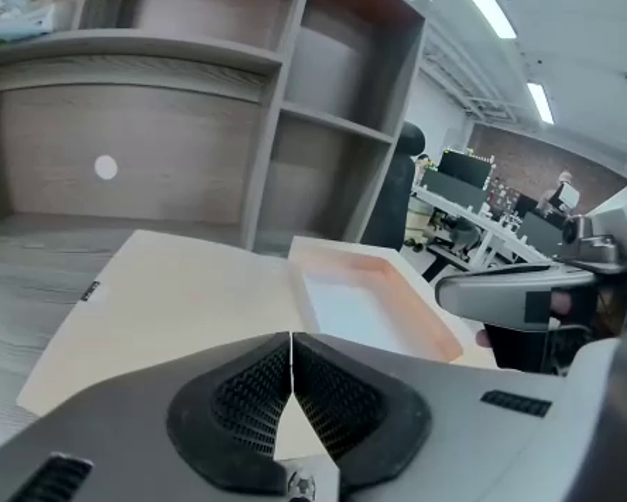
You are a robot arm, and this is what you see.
So how far away from us is the spot at pixel 236,106 in this picture in centimetres? Answer in JSON. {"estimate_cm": 34.3}
Looking at this photo, what's the depth of the spot at pixel 297,262 in centimetres? Answer in JSON. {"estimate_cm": 42.0}
depth from camera for the spot at pixel 208,358
(in centimetres) Answer in JSON. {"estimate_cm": 7.5}
If I drew a straight line from the spot at pixel 266,139 to the spot at pixel 206,50, how long would it be in centimetres? Answer in JSON. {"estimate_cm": 16.2}
How far is the spot at pixel 208,358 away from the spot at pixel 236,106 in centimetres? Answer in JSON. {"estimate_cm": 43.5}
